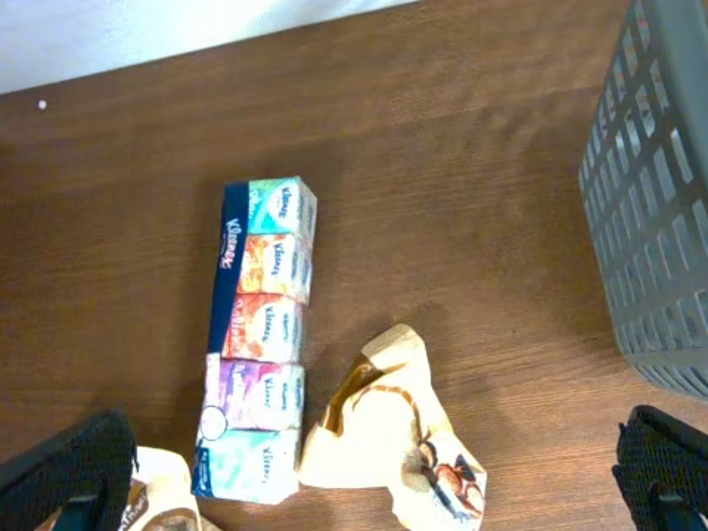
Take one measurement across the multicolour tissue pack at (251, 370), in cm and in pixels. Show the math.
Actual span: about 26.2 cm
Edges: (243, 500), (265, 181)
Apparent span = sqrt((265 - 243)^2 + (500 - 181)^2) = 320 px
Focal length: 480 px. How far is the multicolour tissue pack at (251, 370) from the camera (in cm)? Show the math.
Depth = focal length * actual span / apparent span = 480 * 26.2 / 320 = 39.3 cm
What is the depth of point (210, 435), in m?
0.375
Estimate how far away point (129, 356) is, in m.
0.468
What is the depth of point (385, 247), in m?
0.462
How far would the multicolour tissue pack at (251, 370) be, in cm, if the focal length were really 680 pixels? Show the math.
Depth = focal length * actual span / apparent span = 680 * 26.2 / 320 = 55.7 cm
